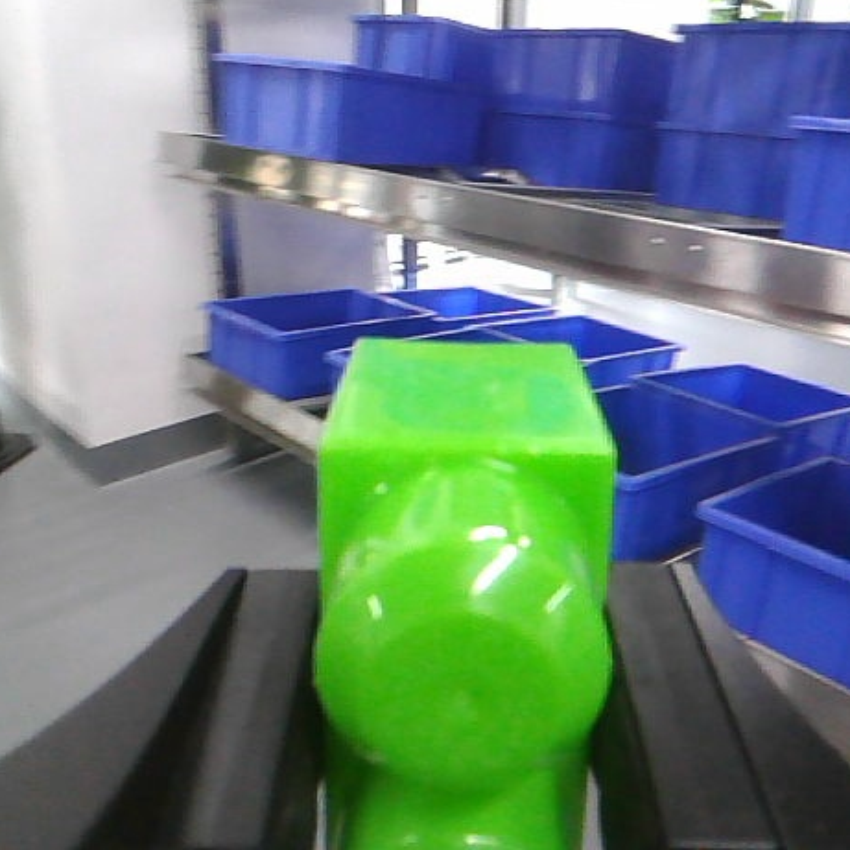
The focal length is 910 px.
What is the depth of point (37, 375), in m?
2.42
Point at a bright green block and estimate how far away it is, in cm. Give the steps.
Pixel: (469, 454)
Edge pixels: (322, 593), (602, 599)
Apparent span = sqrt((602 - 322)**2 + (599 - 593)**2) = 280 px
Actual span ~ 2.8 cm
Distance from the camera = focal length * actual span / apparent span = 910 * 2.8 / 280 = 9.1 cm
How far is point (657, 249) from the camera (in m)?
1.19
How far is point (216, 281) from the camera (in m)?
2.29
